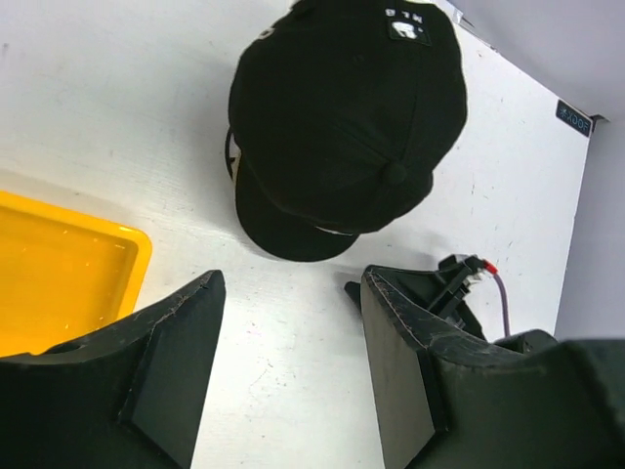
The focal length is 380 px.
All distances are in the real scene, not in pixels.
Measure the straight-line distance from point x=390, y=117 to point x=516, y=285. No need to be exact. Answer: Roughly 54 cm.
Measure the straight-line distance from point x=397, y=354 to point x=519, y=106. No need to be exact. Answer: Roughly 70 cm.
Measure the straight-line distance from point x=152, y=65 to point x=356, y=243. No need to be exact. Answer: Roughly 32 cm.
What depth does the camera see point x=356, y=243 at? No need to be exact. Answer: I'd estimate 52 cm.
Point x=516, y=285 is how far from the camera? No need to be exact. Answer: Somewhere near 66 cm.
